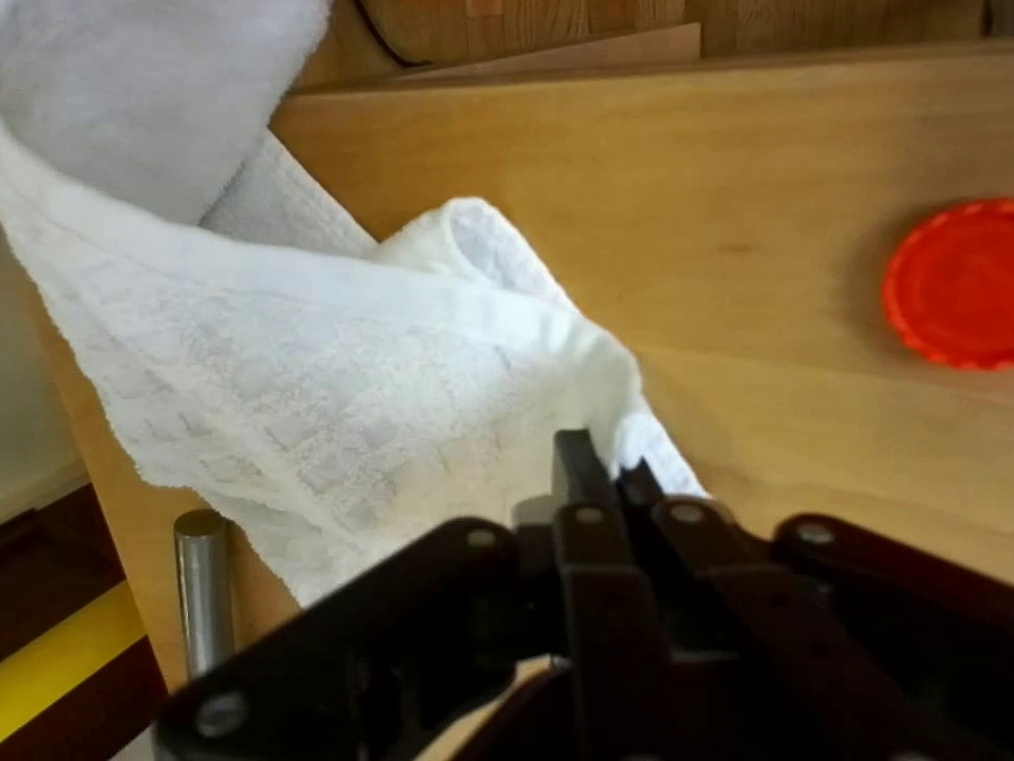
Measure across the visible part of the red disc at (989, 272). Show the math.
True size ≈ 3.2 cm
Endpoints: (989, 199), (989, 370)
Size in the image = 370 − 199 = 171 px
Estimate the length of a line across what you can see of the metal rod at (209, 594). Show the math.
True size ≈ 2.2 cm
Endpoints: (178, 596), (231, 593)
Size in the image = √((231 − 178)² + (596 − 593)²) = 53 px
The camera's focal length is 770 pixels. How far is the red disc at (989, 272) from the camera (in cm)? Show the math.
Distance = focal length × true size / size in the image = 770 × 3.2 / 171 = 14.4 cm
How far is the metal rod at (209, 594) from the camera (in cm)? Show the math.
Distance = focal length × true size / size in the image = 770 × 2.2 / 53 = 32.0 cm
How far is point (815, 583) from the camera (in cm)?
11.4
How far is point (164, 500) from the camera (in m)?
0.367
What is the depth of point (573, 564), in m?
0.107
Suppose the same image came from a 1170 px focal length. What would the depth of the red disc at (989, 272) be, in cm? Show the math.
Distance = focal length × true size / size in the image = 1170 × 3.2 / 171 = 21.9 cm
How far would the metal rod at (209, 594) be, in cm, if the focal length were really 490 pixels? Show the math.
Distance = focal length × true size / size in the image = 490 × 2.2 / 53 = 20.3 cm
